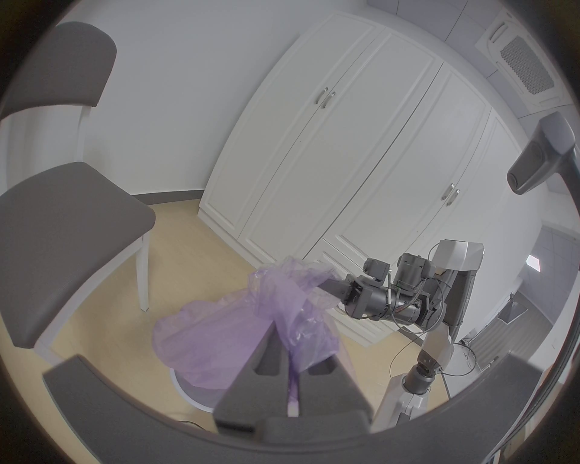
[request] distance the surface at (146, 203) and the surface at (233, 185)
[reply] 598 millimeters
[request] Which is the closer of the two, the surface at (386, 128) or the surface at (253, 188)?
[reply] the surface at (386, 128)
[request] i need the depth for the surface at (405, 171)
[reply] 607 millimeters
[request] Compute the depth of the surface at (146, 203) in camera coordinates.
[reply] 783 millimeters
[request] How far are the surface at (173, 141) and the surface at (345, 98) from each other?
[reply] 968 millimeters
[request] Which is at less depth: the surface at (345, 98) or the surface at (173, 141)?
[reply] the surface at (345, 98)
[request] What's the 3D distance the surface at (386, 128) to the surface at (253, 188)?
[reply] 757 millimeters
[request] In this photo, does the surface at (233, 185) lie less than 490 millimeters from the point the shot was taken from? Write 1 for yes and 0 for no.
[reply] 0
